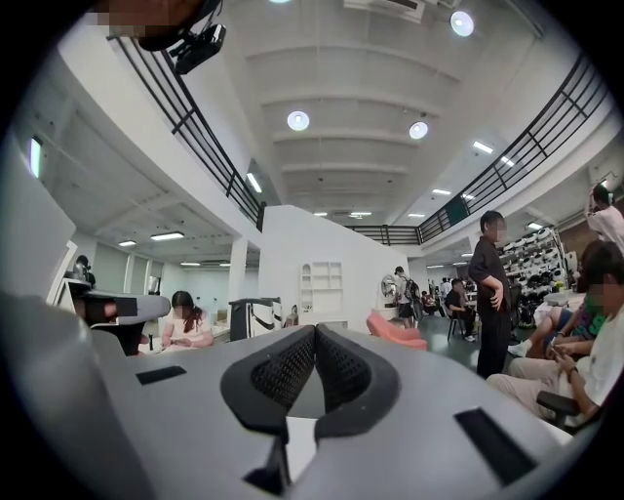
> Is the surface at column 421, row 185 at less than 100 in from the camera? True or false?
False
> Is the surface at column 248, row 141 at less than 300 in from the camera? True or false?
True
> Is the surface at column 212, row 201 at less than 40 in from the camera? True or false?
False
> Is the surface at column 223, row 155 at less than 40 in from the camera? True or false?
False
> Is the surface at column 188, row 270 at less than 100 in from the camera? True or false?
False
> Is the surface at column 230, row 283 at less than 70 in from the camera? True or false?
False
